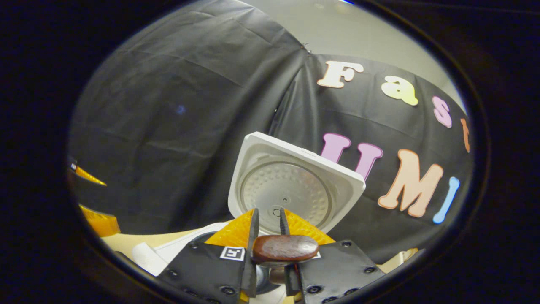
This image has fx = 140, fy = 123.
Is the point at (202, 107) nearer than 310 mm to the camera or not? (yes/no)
No
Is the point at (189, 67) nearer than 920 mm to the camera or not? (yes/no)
Yes
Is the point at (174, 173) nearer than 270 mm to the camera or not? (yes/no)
No
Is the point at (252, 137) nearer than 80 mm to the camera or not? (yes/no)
No
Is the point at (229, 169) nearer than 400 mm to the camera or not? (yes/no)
No
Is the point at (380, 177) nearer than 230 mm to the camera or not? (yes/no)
No
